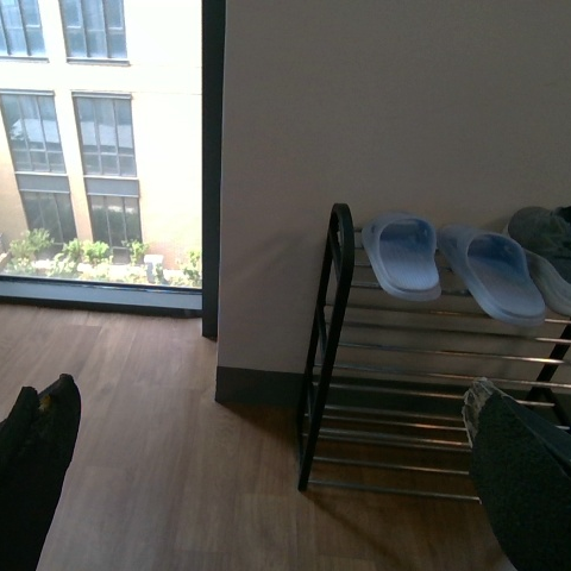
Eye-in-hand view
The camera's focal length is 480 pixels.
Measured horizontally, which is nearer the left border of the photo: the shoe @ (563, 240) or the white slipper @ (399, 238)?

the white slipper

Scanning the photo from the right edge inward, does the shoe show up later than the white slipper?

no

